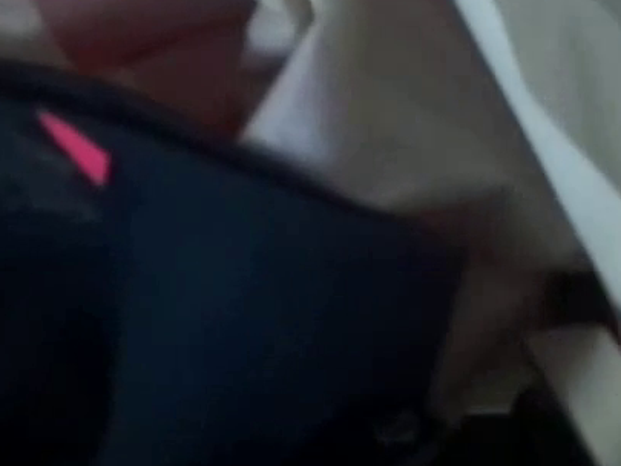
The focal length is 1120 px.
[INFO] camera-to-spot at column 282, row 322 distance: 11.9 centimeters
[INFO] the spot at column 381, row 143 depth estimate: 12.7 centimeters
[INFO] real distance the spot at column 588, row 394 to the spot at column 617, row 382: 0.3 centimeters
[INFO] the spot at column 437, row 442 depth from viewpoint: 11.5 centimeters
[INFO] distance camera to the spot at column 617, row 382: 11.5 centimeters
